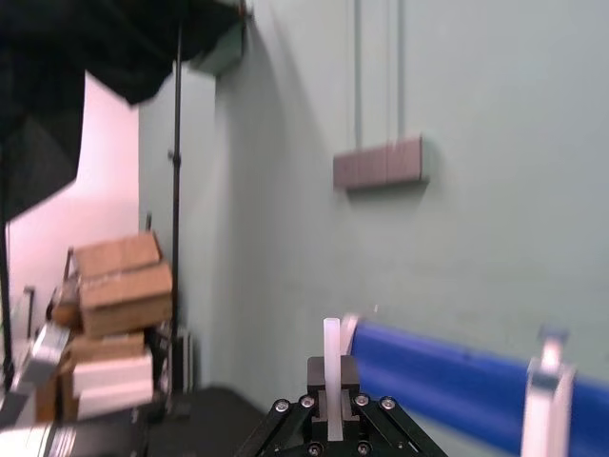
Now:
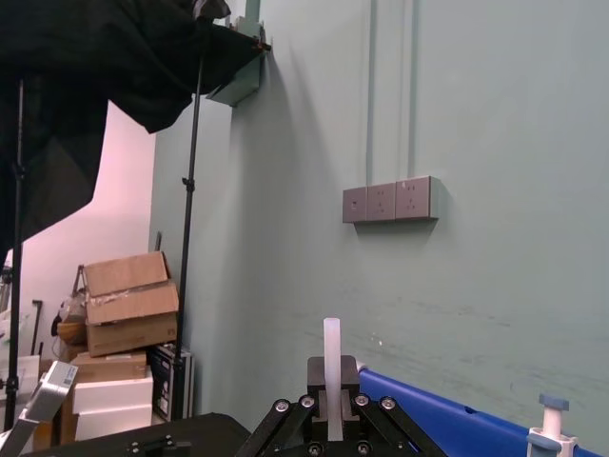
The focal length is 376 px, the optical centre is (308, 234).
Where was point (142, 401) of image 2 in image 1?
[142, 378]
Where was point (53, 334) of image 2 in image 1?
[48, 319]
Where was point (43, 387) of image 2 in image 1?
[35, 351]
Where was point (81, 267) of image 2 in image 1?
[71, 251]
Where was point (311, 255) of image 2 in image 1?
[303, 225]
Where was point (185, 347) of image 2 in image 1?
[181, 325]
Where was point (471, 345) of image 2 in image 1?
[465, 303]
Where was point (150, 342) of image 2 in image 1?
[146, 322]
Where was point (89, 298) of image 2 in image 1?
[82, 282]
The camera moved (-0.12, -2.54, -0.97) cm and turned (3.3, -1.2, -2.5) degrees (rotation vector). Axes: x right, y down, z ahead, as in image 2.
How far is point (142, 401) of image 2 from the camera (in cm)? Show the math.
In image 1: (142, 378)
Lens distortion: small
Without the rotation = (142, 378) rotated by (-3.3, 1.2, 2.5) degrees = (141, 395)
Shift in y = 395 - 401 = -6 px, too small to triangulate
Estimated depth: about 163.2 cm
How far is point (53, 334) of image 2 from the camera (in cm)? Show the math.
In image 1: (48, 319)
Lens distortion: small
Without the rotation = (48, 319) rotated by (-3.3, 1.2, 2.5) degrees = (52, 329)
Shift in y = 329 - 334 = -5 px, too small to triangulate
Estimated depth: about 216.4 cm
